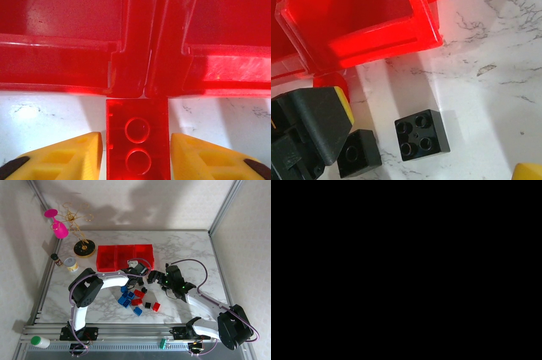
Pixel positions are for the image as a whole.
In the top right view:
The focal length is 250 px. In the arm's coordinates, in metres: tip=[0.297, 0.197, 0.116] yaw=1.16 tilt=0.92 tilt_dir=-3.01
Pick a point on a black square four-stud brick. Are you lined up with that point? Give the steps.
Black square four-stud brick: pixel (421, 136)
Going straight down, the gripper lands at: (472, 168)
Offset right in the image ≈ -0.028 m
Offset up in the image ≈ 0.023 m
Image right, in the arm's axes = (cos(yaw), sin(yaw)) = (cos(1.16), sin(1.16)) = (0.399, 0.917)
Image up, in the arm's axes = (-sin(yaw), cos(yaw)) = (-0.917, 0.399)
Move = offset right × image right + offset up × image up = -0.028 × (0.399, 0.917) + 0.023 × (-0.917, 0.399) = (-0.032, -0.016) m
Goal = tip + move = (0.297, 0.197) + (-0.032, -0.016) = (0.265, 0.181) m
Distance to move = √((-0.032)² + (-0.016)²) = 0.036 m
Lined up (within 0.02 m)? 0.036 ≥ 0.02, so no
